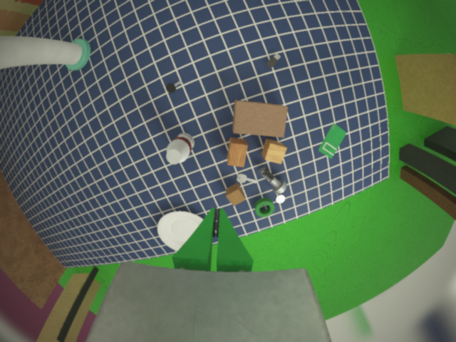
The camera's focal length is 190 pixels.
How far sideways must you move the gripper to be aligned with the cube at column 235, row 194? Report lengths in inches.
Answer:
right: 1.2 inches
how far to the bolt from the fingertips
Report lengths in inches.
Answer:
roughly 12.7 inches
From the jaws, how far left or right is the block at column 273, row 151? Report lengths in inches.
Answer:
right: 4.5 inches
